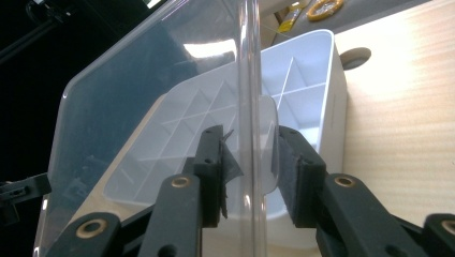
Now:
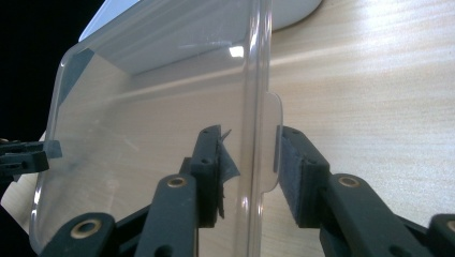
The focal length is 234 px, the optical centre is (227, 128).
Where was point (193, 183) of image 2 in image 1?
on the gripper
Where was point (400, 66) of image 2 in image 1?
out of view
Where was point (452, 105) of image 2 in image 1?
out of view
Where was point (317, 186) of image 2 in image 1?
on the gripper
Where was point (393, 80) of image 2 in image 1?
out of view
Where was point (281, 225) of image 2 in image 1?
out of view
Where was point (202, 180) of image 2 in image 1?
on the gripper
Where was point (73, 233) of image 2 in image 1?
on the gripper
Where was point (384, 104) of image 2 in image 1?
out of view
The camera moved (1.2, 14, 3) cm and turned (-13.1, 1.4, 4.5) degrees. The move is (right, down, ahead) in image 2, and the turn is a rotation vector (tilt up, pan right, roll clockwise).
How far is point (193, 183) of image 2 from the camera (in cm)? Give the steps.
In image 1: it moves with the camera, so can't triangulate
Depth by eye ≈ 6.9 cm
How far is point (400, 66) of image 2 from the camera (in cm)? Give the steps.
In image 1: out of view, so can't triangulate
Depth by eye ≈ 13.5 cm
